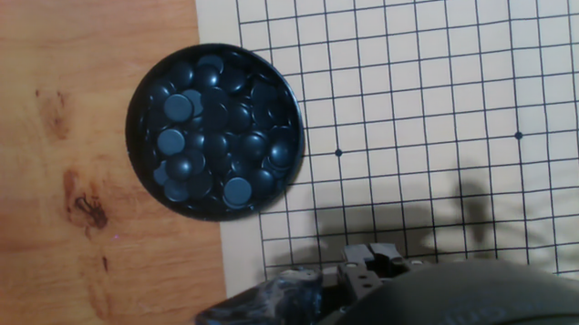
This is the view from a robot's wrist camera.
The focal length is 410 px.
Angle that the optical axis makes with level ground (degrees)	84 degrees
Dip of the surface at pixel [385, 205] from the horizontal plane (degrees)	1 degree
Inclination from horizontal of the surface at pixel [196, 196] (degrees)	7 degrees
